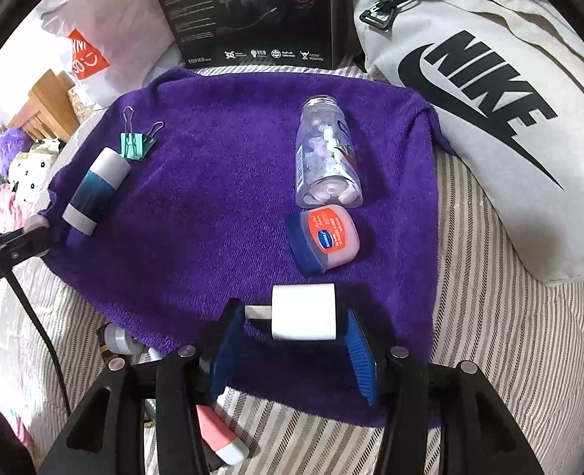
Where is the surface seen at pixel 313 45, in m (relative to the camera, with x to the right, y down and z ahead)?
(0.022, -0.202, 0.197)

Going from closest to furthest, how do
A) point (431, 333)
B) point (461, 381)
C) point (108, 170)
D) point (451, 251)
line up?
point (461, 381) < point (431, 333) < point (451, 251) < point (108, 170)

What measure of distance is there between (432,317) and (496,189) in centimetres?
10.7

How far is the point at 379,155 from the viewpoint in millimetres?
156

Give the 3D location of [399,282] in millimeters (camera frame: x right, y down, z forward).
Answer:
(50, 21, 104)

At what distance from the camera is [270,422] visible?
0.348ft

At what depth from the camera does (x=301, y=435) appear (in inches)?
3.97

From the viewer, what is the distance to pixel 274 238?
0.470ft

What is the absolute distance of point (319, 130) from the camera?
133 mm

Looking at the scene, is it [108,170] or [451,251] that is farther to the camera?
[108,170]

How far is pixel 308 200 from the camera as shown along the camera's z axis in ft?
0.449

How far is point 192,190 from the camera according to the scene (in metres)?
0.165

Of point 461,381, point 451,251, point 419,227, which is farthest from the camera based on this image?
point 451,251

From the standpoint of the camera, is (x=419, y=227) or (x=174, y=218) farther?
(x=174, y=218)

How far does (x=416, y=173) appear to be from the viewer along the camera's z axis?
120 mm

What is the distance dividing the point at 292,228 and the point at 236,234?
4.1cm

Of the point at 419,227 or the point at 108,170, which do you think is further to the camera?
the point at 108,170

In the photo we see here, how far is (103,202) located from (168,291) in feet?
0.357

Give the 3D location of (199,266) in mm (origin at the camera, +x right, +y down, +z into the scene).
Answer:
(-57, 18, 142)

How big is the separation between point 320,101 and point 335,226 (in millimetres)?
89

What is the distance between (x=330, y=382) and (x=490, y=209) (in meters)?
0.166

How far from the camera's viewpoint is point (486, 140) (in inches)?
4.25

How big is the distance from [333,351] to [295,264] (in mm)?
52
